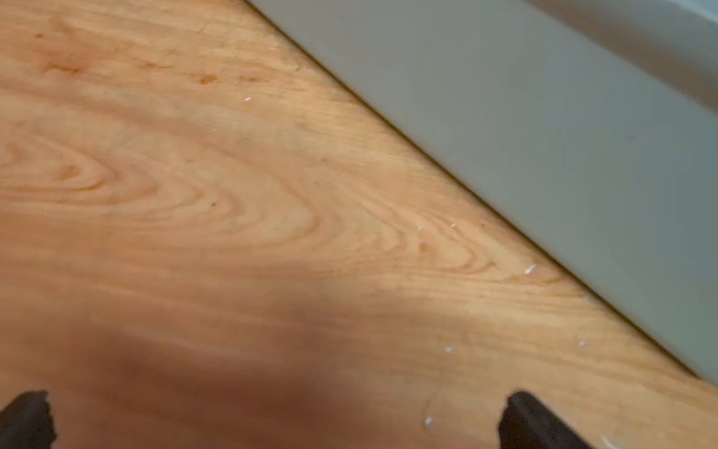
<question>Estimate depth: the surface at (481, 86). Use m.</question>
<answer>Close to 0.174 m.</answer>
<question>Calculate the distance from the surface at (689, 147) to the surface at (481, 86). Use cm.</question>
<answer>About 6.0 cm, straight-line.</answer>
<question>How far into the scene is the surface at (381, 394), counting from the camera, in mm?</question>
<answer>I'd estimate 164 mm.</answer>
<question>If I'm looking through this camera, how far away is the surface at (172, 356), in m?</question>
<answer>Around 0.150 m.</answer>
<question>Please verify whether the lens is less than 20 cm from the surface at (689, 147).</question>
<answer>yep</answer>
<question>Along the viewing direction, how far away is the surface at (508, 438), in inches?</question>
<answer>The surface at (508, 438) sits about 4.2 in away.</answer>
